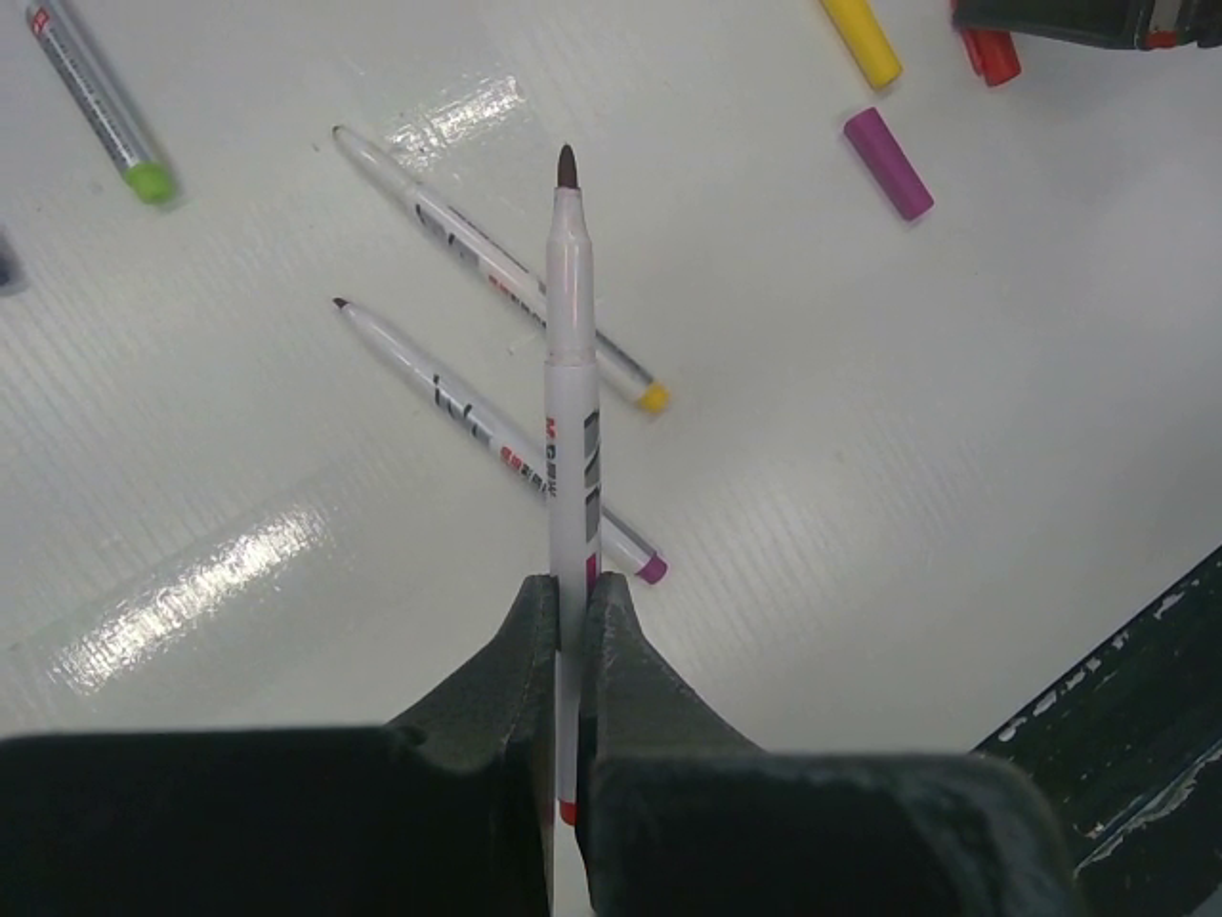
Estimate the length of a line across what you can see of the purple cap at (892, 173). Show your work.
Actual span ≈ 4.1 cm
Opposite edges: (856, 114), (919, 215)
Span in the image = √((919 - 856)² + (215 - 114)²) = 119 px
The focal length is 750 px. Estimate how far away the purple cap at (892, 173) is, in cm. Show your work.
Depth = focal length · actual span / span in the image = 750 · 4.1 / 119 = 25.8 cm
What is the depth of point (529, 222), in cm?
23.7
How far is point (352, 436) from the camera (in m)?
0.225
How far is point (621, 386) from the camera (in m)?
0.238
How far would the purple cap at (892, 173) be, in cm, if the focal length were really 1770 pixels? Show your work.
Depth = focal length · actual span / span in the image = 1770 · 4.1 / 119 = 61.0 cm
